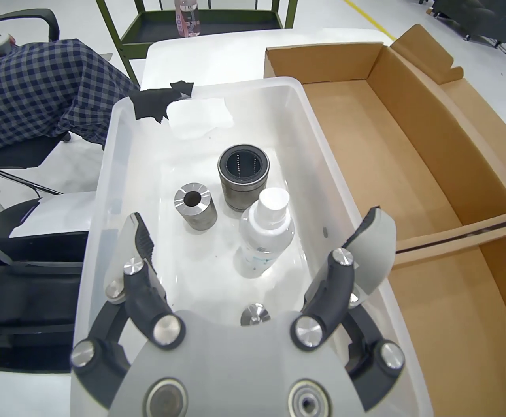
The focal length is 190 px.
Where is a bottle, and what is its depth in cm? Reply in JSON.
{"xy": [187, 9], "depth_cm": 70.7}
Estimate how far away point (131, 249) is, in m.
0.092
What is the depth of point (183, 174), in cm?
26.2
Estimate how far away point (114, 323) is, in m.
0.074
